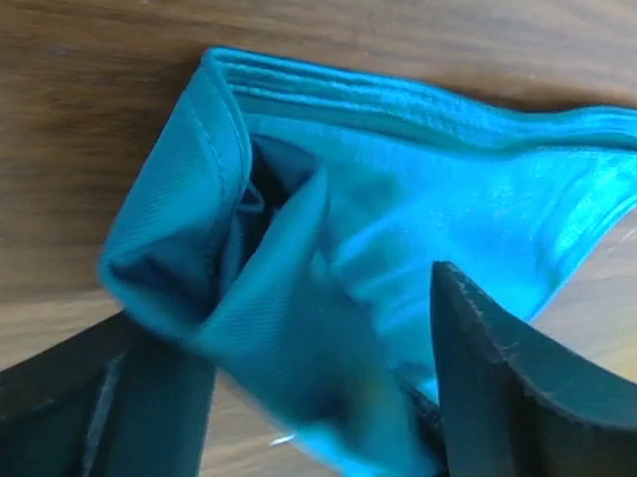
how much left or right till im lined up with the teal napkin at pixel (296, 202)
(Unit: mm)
left 5 mm
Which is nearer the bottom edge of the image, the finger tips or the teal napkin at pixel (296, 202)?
the finger tips
